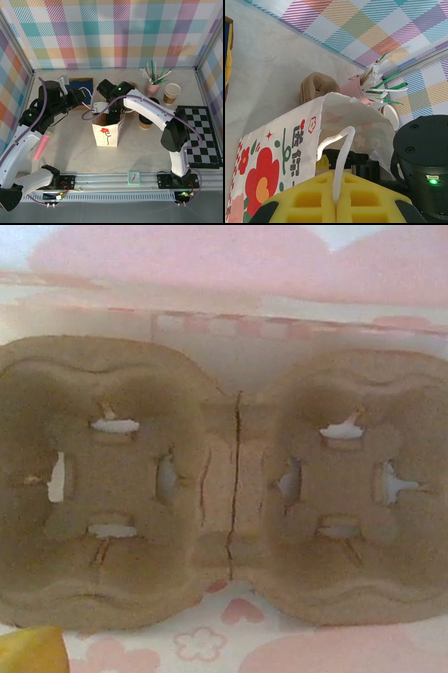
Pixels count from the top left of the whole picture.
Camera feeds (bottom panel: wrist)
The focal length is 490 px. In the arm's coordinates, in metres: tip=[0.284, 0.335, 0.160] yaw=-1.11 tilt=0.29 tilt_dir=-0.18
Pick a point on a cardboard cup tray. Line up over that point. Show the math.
Cardboard cup tray: pixel (224, 486)
Where the gripper would land: (214, 505)
Error right in the picture ≈ 0.004 m
Error up in the picture ≈ 0.007 m
Picture right, in the arm's axes = (cos(yaw), sin(yaw)) = (cos(-1.11), sin(-1.11)) = (0.445, -0.896)
Picture up, in the arm's axes = (-sin(yaw), cos(yaw)) = (0.896, 0.445)
Move = error right × picture right + error up × picture up = 0.004 × (0.445, -0.896) + 0.007 × (0.896, 0.445) = (0.008, 0.000) m
Goal = tip + move = (0.284, 0.335) + (0.008, 0.000) = (0.292, 0.335) m
Length of the move = √(0.008² + 0.000²) = 0.008 m
Lined up to begin with (within 0.02 m)? 0.008 < 0.02, so yes
